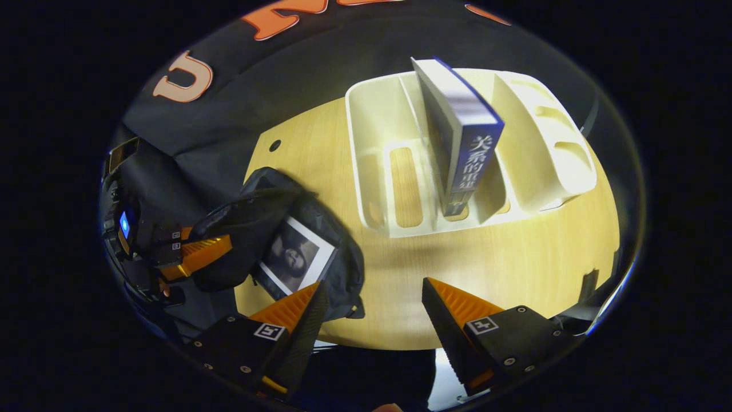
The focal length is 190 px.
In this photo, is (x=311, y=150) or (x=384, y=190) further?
(x=311, y=150)

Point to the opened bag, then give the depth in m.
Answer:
[251, 214], 0.237 m

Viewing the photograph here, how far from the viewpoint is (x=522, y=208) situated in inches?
9.83

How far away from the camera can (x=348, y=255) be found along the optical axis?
32.3 centimetres

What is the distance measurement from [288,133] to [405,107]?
0.461 meters

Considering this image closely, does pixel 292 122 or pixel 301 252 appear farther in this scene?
pixel 292 122

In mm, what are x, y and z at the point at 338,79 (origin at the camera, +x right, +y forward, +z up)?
(-81, 392, 428)

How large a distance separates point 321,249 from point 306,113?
552mm

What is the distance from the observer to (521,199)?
251 millimetres

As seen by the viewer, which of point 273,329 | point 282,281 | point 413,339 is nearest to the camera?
point 273,329

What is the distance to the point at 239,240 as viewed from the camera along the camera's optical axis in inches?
9.68

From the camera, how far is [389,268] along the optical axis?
0.322 meters

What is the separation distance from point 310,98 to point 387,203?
47.0cm

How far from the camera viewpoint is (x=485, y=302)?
0.086 m

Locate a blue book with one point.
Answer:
(466, 146)

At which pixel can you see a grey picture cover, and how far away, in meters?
(294, 260), 0.338 meters

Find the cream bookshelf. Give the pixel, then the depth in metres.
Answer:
(394,172), 0.371 metres

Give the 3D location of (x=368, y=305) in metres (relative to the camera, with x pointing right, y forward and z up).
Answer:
(0.003, 0.314, -0.210)

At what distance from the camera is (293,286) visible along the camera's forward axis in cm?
32.5

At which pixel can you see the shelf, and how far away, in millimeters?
(513,214), 259 millimeters

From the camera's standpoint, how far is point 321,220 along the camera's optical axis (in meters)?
0.365

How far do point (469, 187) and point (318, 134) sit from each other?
0.471m
